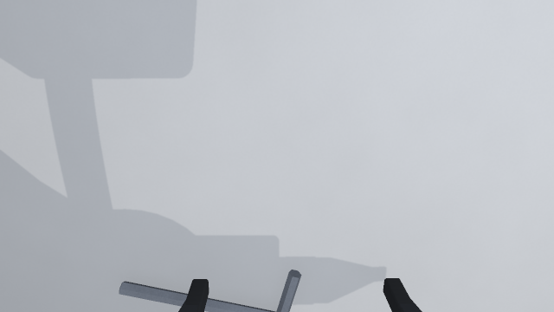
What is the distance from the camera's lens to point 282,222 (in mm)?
139

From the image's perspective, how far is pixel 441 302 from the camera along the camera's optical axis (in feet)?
0.499

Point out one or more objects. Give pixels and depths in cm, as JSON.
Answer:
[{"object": "hex key", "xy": [211, 303], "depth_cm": 14.6}]

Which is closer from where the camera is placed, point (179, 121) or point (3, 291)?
point (179, 121)

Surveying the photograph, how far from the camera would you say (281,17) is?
11.5 centimetres

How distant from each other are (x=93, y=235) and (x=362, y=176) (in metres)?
0.114

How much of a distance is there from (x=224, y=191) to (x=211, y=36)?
5.8 cm

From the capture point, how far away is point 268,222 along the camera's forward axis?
0.139 metres

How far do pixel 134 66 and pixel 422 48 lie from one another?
103 millimetres

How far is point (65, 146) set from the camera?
12.8 centimetres

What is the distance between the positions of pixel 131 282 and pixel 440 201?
136 millimetres

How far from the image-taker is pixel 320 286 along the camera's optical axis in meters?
0.149

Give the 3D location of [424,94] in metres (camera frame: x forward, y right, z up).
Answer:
(0.124, 0.055, 0.023)

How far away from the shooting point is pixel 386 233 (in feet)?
0.463

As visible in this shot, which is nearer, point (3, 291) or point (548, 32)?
point (548, 32)

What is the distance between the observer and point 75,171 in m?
0.131

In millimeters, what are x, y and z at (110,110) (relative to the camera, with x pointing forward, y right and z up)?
(124, -62, 17)
